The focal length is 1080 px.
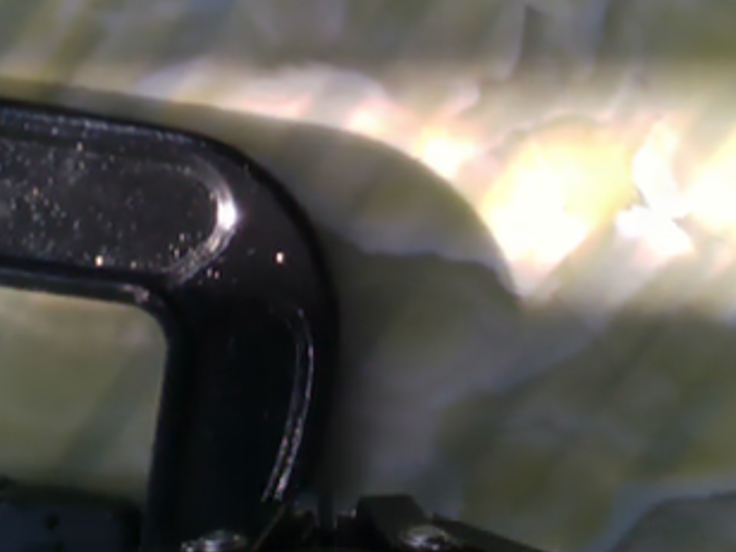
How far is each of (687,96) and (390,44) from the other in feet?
0.239

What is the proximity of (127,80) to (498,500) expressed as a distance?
14.1cm

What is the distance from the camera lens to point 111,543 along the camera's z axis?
25.7 centimetres

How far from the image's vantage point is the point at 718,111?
0.262m

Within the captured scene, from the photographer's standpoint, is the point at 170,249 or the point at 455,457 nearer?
the point at 170,249

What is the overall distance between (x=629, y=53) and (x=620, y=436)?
3.74 inches

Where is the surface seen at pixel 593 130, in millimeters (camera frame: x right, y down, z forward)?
(55, -36, 263)

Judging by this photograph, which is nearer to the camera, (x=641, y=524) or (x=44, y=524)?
(x=44, y=524)

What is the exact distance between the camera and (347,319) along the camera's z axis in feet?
0.892

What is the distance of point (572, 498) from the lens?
27.8cm

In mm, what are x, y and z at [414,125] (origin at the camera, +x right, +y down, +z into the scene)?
(12, -37, 264)

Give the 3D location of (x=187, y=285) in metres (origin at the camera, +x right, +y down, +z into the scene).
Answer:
(-0.043, 0.002, 0.255)

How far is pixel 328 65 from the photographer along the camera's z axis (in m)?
0.263

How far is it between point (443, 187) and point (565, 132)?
33 millimetres

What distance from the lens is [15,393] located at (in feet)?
0.907

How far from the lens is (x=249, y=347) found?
257 mm

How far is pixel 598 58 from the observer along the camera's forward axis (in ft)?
0.856

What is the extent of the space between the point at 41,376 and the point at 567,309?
0.134 m

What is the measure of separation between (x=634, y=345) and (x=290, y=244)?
90mm

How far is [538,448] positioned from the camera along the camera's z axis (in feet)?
0.905
